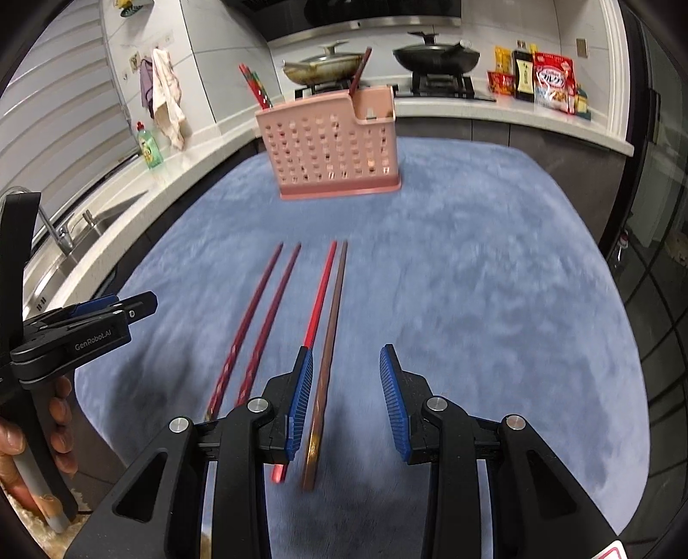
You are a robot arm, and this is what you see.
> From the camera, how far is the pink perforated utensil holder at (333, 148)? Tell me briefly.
316 mm.
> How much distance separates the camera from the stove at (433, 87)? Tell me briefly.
It's roughly 722 mm from the lens.
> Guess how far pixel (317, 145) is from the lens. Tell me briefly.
Roughly 314 mm.
